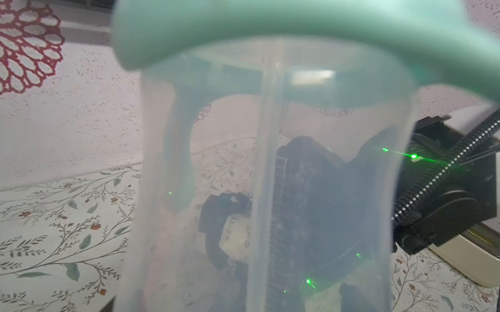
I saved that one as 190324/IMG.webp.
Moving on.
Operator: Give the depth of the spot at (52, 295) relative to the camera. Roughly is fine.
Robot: 316 mm
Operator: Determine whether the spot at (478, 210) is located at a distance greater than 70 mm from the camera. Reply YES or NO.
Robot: YES
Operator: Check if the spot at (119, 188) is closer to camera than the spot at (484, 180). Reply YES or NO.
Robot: NO
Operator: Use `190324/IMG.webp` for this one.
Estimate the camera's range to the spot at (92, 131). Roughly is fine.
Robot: 550 mm
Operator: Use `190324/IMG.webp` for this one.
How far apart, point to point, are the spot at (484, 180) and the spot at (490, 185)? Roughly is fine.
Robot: 4 mm
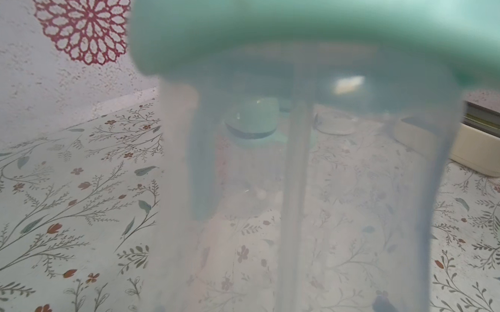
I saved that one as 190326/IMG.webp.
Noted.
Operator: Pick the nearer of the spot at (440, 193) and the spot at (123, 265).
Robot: the spot at (123, 265)
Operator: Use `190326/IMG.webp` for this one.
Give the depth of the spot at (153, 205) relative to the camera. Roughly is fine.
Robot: 367 mm
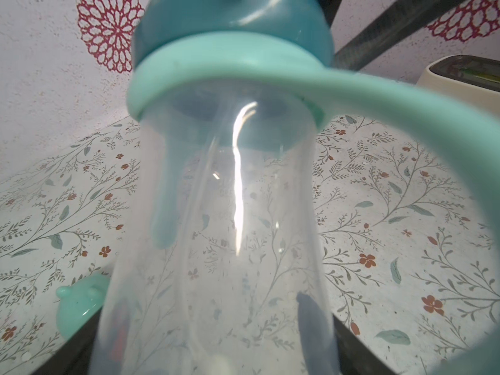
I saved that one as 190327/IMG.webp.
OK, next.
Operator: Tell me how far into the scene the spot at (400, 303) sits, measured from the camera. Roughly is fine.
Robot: 253 mm
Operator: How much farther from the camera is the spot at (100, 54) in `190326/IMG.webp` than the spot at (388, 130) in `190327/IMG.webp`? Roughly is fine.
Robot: 109 mm
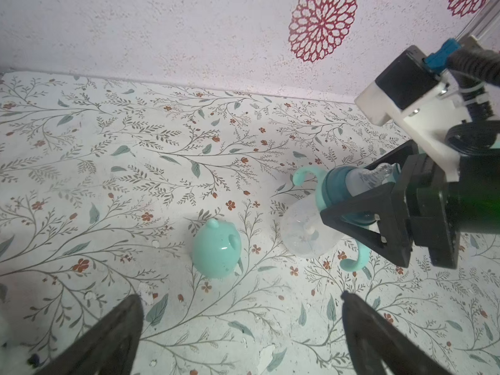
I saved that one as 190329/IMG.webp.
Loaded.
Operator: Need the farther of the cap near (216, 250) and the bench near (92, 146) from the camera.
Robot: the bench
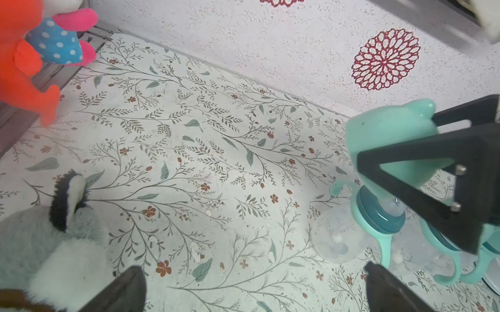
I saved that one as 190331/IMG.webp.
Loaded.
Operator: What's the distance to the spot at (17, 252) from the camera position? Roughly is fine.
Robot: 191 mm
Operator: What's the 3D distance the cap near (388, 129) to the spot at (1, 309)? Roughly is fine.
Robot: 300 mm
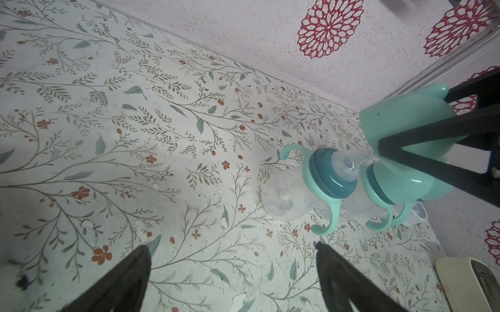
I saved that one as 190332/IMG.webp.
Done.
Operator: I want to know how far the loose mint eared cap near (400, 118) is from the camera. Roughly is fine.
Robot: 152 mm
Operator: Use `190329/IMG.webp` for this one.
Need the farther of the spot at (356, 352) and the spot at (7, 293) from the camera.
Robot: the spot at (7, 293)
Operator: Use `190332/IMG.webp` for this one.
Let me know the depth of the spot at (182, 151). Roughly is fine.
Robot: 295 mm
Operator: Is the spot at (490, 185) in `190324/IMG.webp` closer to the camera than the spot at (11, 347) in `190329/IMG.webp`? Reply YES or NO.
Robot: YES
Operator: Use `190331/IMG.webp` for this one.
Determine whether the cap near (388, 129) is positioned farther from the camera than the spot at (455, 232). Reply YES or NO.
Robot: YES
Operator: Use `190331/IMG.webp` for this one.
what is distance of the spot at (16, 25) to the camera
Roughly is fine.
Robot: 261 mm
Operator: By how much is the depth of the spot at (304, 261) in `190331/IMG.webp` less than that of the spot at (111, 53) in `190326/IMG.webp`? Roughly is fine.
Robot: 195 mm
